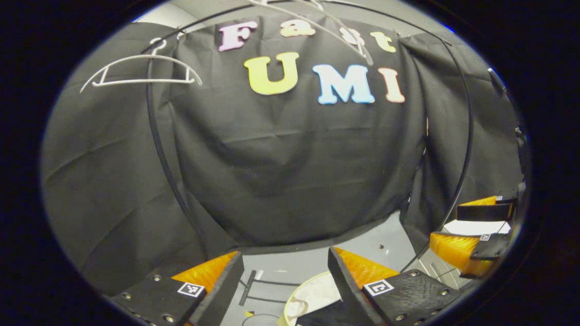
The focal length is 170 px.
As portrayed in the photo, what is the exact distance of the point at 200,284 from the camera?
6.1 centimetres

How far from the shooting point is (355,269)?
0.281ft

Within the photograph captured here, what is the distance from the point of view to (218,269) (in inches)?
3.47

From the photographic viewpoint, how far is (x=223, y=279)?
7.4 cm
